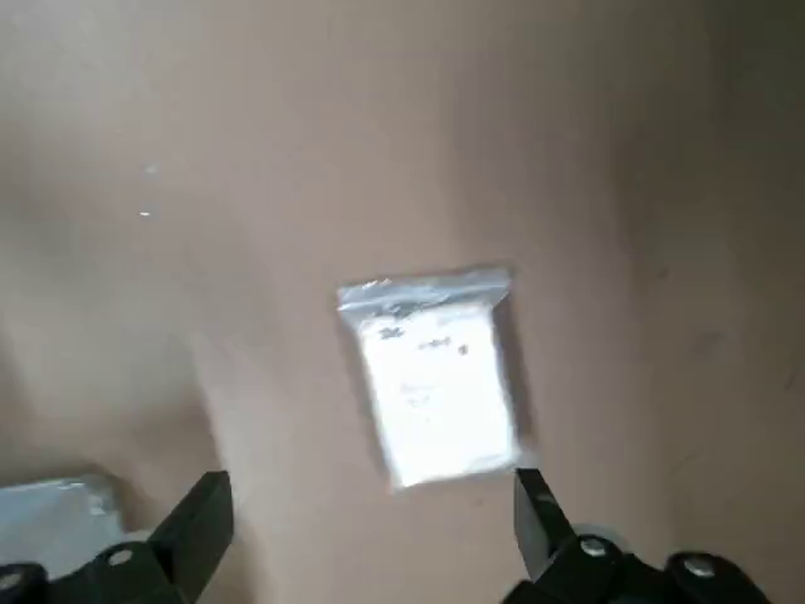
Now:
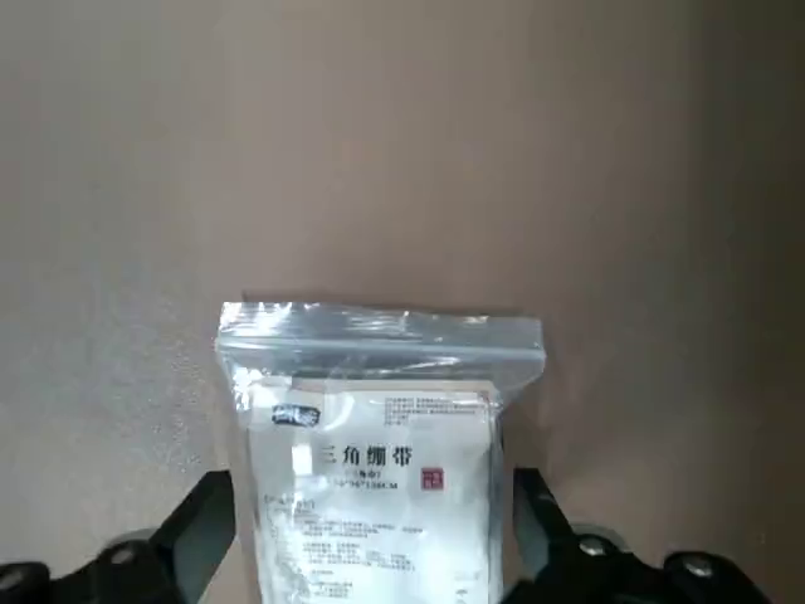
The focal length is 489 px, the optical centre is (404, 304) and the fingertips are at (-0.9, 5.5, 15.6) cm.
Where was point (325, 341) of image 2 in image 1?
[399, 295]
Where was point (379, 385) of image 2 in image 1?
[428, 312]
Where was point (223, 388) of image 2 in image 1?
[346, 333]
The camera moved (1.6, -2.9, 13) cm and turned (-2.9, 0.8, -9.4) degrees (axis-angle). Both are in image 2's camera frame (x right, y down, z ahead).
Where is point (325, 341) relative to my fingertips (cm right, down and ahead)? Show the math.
Same point in image 1: (399, 295)
Lens distortion: small
Corrected for the turn = (399, 295) rotated by (2.9, -0.8, 9.4) degrees = (396, 269)
Shift in y = 269 - 341 = -72 px
Pixels from centre = 269 - 304 = -35 px
Depth = (focal length * move down - pixels from centre * move ahead) / shift = (489 * (-2.9) - (-35) * 13) / (-72) = (-1418.1 - (-455)) / (-72) = -963.1 / (-72) = 13.4 cm
Right of the camera = (x - centre x) * depth / focal length = (325 - 404) * 13.4 / 489 = -2.2 cm
Down from the camera = (y - centre y) * depth / focal length = (341 - 304) * 13.4 / 489 = 1.0 cm
From the fingertips = (right, down, depth) - fingertips = (-2.2, 1.0, 13.4) - (-0.9, 5.5, 15.6) = (-1.3, -4.5, -2.2) cm
Between the fingers? no
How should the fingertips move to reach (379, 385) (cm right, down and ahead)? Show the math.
Same point in image 1: (428, 312)
Lens distortion: small
Corrected for the turn = (428, 312) rotated by (2.9, -0.8, 9.4) degrees = (422, 291)
Shift in y = 291 - 385 = -94 px
Pixels from centre = 291 - 304 = -13 px
Depth = (focal length * move down - pixels from centre * move ahead) / shift = (489 * (-2.9) - (-13) * 13) / (-94) = (-1418.1 - (-169)) / (-94) = -1249.1 / (-94) = 13.3 cm
Right of the camera = (x - centre x) * depth / focal length = (379 - 404) * 13.3 / 489 = -0.7 cm
Down from the camera = (y - centre y) * depth / focal length = (385 - 304) * 13.3 / 489 = 2.2 cm
From the fingertips = (right, down, depth) - fingertips = (-0.7, 2.2, 13.3) - (-0.9, 5.5, 15.6) = (0.2, -3.3, -2.3) cm
Between the fingers? no
